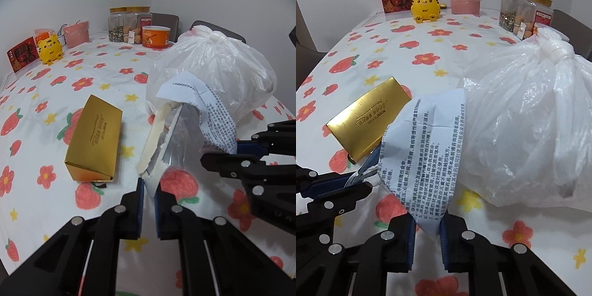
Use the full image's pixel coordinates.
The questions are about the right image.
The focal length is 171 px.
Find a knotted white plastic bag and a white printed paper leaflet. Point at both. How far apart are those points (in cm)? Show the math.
Knotted white plastic bag: pixel (551, 132), depth ≈ 6.2 cm
White printed paper leaflet: pixel (427, 159), depth ≈ 9.3 cm
Gap in the image plane ≈ 5.9 cm
Depth gap = 9.3 − 6.2 = 3.1 cm
Total distance = √(gap in the image plane² + depth gap²) = √(5.9² + 3.1²) = 6.7 cm
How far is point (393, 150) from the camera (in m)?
0.092
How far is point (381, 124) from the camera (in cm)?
17.8
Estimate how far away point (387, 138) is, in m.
0.091
